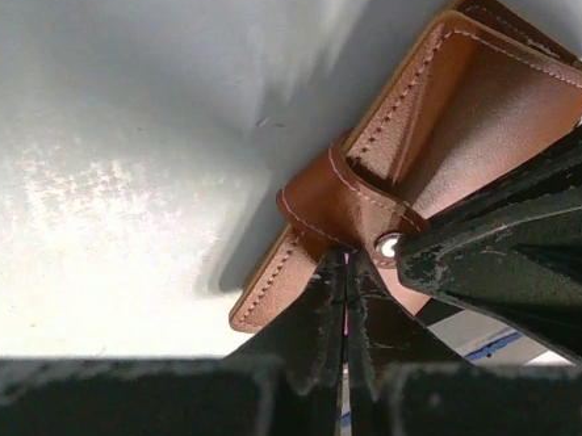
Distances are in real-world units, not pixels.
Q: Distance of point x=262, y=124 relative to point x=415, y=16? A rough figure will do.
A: Approximately 4 cm.
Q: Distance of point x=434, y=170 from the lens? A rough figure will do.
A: Close to 14 cm.
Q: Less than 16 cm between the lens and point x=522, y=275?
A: yep
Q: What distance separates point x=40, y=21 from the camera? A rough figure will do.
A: Close to 9 cm.
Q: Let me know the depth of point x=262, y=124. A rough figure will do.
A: Approximately 12 cm.
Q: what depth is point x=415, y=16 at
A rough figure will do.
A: 12 cm.
